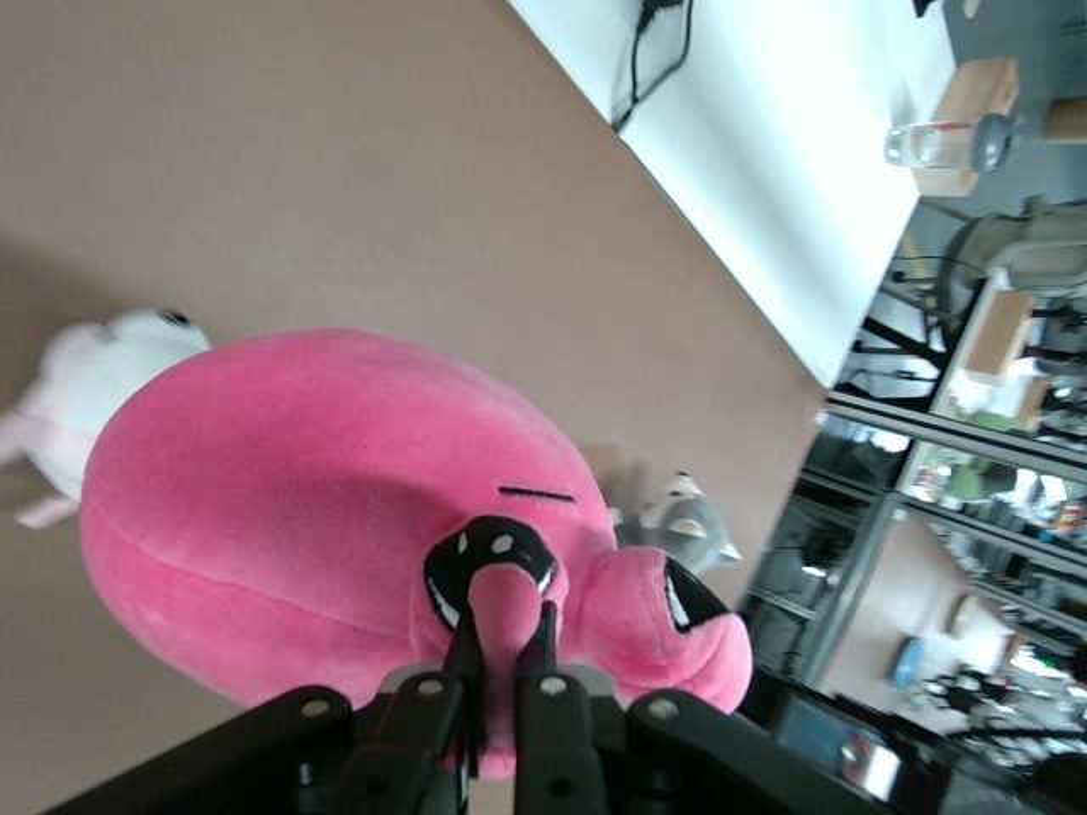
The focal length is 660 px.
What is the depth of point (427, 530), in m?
0.186
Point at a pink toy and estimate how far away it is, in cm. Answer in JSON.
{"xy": [308, 496], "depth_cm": 18.5}
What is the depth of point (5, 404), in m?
0.448
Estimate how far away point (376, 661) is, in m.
0.175
